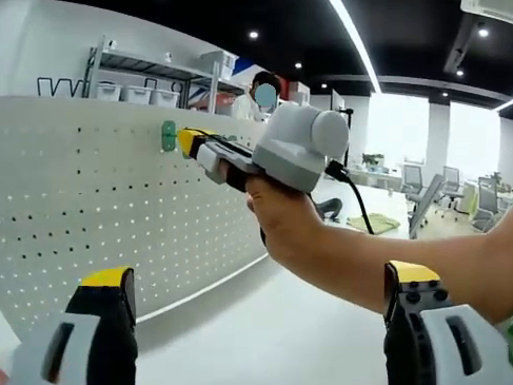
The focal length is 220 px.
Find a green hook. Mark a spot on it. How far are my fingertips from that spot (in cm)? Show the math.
Where the fingertips would meet: at (252, 250), depth ≈ 12.4 cm
Green hook: at (168, 135), depth ≈ 30.0 cm
Ahead = object depth − fingertip depth = 30.0 − 12.4 = 17.6 cm
Right of the fingertips ≈ -12.4 cm
Down from the fingertips ≈ -9.2 cm
Distance = √(ahead² + right² + down²) = √(17.6² + (-12.4)² + (-9.2)²) = 23.4 cm
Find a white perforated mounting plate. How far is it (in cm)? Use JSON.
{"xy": [72, 191], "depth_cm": 20.7}
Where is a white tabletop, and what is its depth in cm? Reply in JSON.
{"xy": [261, 350], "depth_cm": 27.7}
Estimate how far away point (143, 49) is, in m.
2.342
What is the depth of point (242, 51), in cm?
384.4
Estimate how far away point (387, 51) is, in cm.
317.4
